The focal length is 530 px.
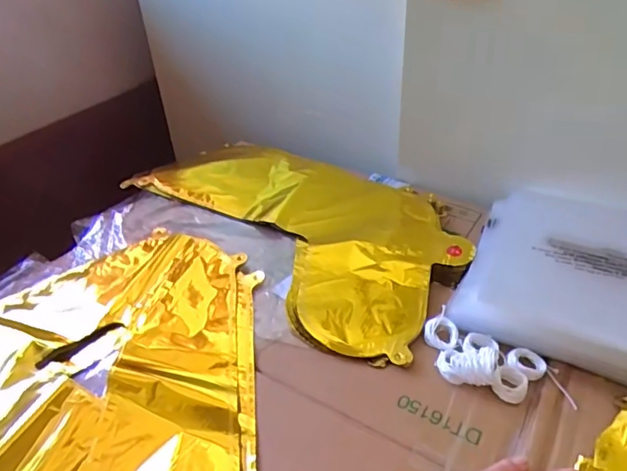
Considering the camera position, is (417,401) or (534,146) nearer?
(417,401)

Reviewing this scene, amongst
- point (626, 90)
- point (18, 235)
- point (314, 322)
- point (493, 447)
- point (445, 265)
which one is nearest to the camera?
point (493, 447)

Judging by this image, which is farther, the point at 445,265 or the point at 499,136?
the point at 499,136

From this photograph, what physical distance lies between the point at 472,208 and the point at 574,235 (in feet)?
0.40

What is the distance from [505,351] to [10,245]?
80.4cm

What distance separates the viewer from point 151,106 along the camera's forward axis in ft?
3.79

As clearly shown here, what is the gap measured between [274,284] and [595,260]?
11.94 inches

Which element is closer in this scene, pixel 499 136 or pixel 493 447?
pixel 493 447

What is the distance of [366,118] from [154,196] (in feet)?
1.50

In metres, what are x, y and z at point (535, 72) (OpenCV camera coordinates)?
(0.304, -0.223, 0.719)

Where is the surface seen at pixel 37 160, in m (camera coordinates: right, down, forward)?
(-0.473, -0.129, 0.899)

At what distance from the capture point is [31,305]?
52.0 centimetres

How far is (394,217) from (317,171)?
13.6 cm

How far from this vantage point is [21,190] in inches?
34.35

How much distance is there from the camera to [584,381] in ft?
1.35

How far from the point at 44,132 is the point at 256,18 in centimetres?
41.7

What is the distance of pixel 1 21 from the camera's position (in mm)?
943

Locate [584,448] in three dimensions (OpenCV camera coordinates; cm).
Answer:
(18.9, 14.9, 36.7)

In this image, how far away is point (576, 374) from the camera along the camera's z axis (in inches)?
16.48

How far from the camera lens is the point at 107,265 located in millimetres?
555

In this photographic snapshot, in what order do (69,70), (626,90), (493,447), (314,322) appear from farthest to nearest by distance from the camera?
(69,70)
(626,90)
(314,322)
(493,447)

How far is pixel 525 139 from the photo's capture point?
0.74 m

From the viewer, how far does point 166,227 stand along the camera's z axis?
0.60 m
